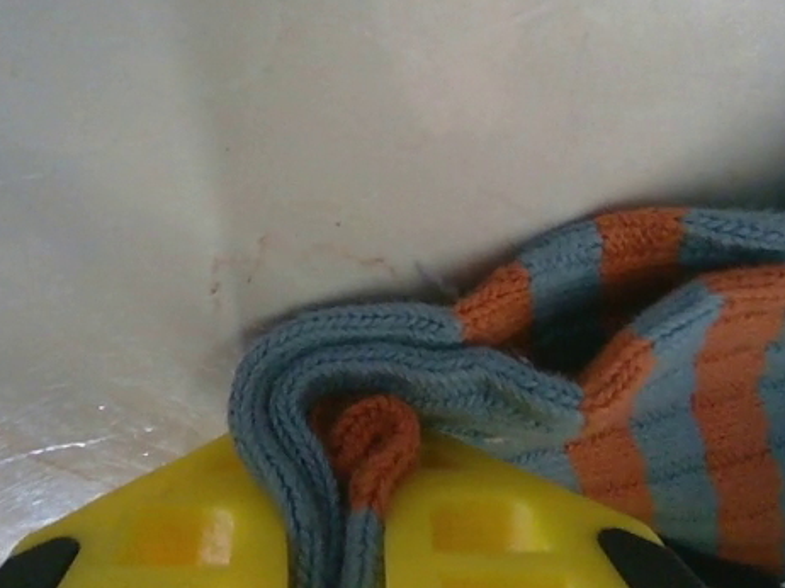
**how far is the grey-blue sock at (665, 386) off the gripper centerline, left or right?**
For the grey-blue sock at (665, 386): 1.7 inches right.

